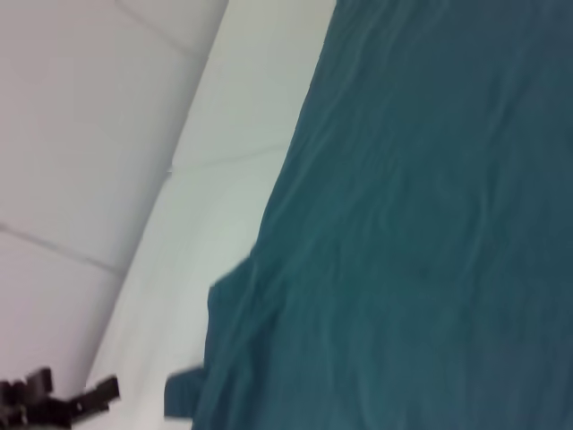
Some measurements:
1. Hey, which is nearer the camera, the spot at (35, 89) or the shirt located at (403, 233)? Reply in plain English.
Of the spot at (35, 89) and the shirt located at (403, 233), the camera is closer to the shirt located at (403, 233).
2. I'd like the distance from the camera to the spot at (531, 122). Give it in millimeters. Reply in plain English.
The estimated depth of the spot at (531, 122) from the camera is 382 mm.
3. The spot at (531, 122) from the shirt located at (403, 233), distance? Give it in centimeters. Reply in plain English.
Measured point to point, the spot at (531, 122) and the shirt located at (403, 233) are 12.1 cm apart.
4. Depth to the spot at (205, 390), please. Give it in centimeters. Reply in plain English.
From the lens, the spot at (205, 390) is about 52.9 cm away.
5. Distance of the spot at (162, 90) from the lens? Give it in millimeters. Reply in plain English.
Looking through the camera, the spot at (162, 90) is about 905 mm away.
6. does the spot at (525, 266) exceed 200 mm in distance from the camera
Yes.
